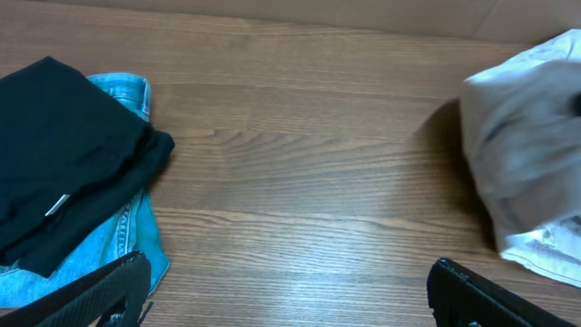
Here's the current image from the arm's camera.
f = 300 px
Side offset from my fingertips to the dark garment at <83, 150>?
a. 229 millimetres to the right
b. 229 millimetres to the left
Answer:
b
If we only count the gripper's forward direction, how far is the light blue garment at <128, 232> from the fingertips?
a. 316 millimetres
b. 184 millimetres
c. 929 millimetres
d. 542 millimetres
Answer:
b
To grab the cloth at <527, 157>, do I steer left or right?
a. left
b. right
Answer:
b
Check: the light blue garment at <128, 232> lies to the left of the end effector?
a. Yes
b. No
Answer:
a
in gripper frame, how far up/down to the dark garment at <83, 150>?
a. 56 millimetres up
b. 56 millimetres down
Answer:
b
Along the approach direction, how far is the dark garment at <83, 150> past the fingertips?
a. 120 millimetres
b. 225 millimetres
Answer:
b
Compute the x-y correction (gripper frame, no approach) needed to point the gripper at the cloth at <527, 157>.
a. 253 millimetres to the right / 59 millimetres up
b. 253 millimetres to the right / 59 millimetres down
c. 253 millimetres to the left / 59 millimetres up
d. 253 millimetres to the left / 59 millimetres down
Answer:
b
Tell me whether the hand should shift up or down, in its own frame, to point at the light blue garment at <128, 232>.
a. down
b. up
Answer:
a
